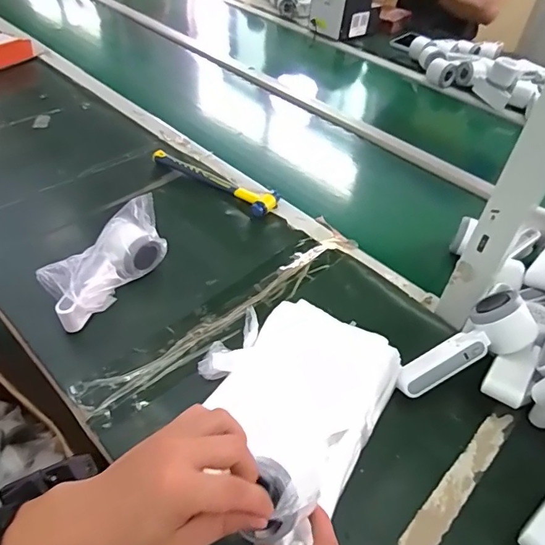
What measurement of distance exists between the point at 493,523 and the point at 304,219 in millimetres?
473

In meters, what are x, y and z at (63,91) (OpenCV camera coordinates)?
(-0.456, -0.395, 1.025)

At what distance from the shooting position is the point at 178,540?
0.952 feet

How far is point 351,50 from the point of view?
4.483 feet

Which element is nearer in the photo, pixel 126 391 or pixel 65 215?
pixel 126 391

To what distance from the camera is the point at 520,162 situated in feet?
1.50

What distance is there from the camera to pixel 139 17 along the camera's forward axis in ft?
4.86

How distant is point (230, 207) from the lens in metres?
0.76

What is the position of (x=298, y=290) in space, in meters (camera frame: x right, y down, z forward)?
(0.036, 0.024, 0.634)

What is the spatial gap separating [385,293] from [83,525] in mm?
451

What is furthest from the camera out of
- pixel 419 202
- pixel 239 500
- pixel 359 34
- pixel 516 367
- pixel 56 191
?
pixel 419 202

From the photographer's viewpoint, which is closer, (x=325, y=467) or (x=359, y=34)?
(x=325, y=467)

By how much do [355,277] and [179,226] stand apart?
11.10 inches

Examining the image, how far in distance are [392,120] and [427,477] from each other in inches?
57.70

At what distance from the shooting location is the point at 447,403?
1.754 ft

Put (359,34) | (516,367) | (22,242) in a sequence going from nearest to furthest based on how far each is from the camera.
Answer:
1. (516,367)
2. (22,242)
3. (359,34)

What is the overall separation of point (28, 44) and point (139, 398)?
0.97m

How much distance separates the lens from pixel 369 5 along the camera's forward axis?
1.36m

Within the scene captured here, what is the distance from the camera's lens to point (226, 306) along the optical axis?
2.022ft

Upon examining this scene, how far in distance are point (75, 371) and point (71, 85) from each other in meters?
0.77

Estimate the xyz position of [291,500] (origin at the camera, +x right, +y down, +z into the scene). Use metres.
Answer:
(0.013, 0.157, 0.322)

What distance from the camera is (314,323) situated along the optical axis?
1.794 ft

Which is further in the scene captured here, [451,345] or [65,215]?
[65,215]
